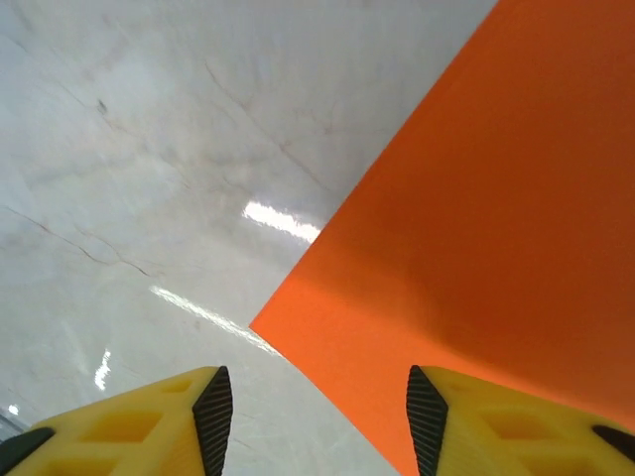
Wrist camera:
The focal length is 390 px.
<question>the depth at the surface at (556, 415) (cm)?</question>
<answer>approximately 6.6 centimetres</answer>
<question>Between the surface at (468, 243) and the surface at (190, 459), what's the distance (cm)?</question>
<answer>approximately 7.6 centimetres</answer>
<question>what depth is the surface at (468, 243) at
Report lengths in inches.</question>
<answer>approximately 3.8 inches</answer>
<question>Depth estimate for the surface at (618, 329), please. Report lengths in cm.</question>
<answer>approximately 8.9 centimetres</answer>
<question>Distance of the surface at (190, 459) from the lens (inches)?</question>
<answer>approximately 2.7 inches</answer>
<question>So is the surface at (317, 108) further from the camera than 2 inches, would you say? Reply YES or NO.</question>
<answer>YES</answer>
